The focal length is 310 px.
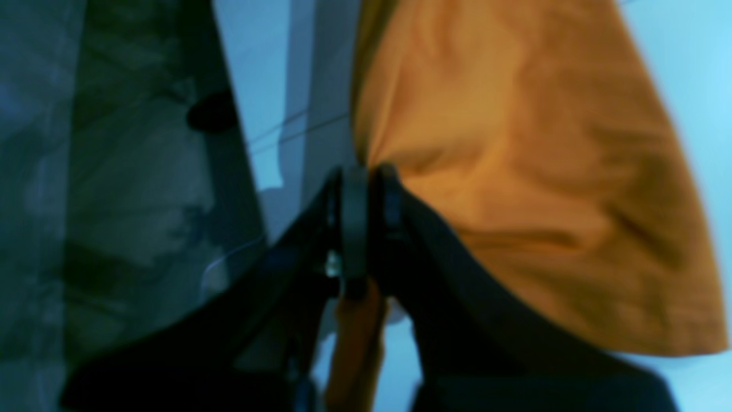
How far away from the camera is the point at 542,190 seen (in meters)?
0.17

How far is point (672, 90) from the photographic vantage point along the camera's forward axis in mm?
189

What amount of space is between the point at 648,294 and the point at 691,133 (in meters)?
0.11

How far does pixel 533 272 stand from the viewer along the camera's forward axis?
0.16 meters

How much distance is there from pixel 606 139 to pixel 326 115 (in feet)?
0.56

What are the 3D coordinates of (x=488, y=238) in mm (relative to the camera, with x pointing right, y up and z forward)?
(63, -17, 163)

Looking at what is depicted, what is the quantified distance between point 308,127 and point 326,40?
0.249ft

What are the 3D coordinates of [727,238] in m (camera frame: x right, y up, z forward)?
(0.190, -0.017, 0.162)

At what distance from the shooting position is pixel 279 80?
240 mm

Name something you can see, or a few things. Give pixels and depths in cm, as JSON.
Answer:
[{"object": "t-shirt", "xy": [514, 171], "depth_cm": 17.3}]

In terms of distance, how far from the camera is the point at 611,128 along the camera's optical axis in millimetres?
168

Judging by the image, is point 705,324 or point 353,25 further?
point 353,25

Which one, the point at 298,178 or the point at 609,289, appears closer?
the point at 609,289

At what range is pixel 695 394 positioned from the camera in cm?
14.4

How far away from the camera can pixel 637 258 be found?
0.501 feet

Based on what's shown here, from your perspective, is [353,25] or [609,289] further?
[353,25]

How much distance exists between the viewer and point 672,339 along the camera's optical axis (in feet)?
0.46

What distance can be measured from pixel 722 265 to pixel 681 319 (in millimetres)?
46
